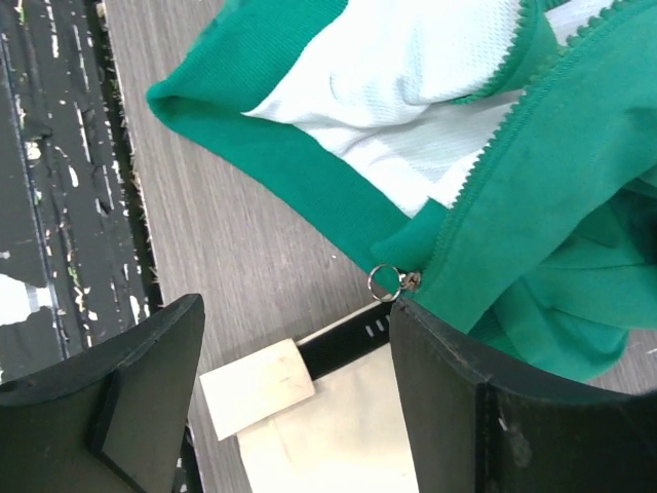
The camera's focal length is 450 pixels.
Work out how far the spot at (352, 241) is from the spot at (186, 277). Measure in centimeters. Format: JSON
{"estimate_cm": 10.2}
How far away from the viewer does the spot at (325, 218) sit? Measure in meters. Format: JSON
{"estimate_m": 0.252}
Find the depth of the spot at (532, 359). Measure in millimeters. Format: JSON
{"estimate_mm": 203}
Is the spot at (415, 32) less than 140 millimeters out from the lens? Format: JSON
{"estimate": false}
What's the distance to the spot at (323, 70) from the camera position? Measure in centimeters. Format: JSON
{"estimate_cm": 22.1}
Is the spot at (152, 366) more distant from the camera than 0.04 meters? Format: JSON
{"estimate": true}
